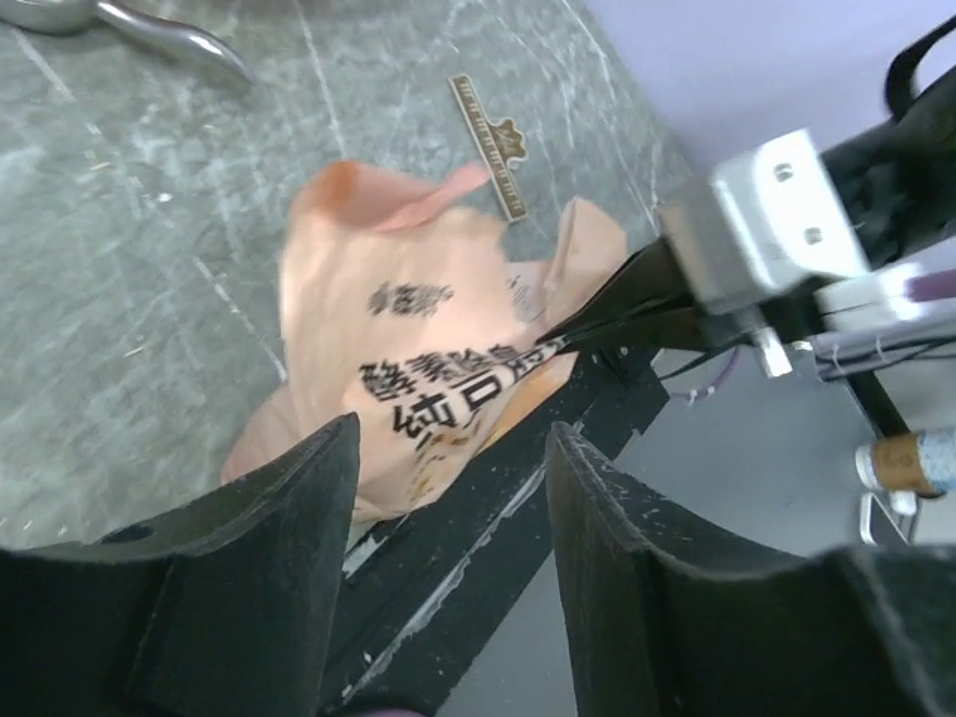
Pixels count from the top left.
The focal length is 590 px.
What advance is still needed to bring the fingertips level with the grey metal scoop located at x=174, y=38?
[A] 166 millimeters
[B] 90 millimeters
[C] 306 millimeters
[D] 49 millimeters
C
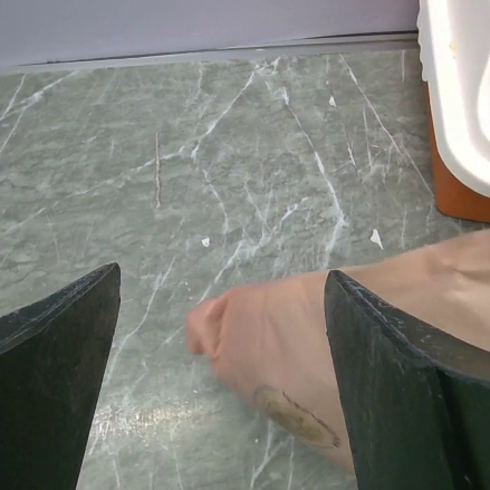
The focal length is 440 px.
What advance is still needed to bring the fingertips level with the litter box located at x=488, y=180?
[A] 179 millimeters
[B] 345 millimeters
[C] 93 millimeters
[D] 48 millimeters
A
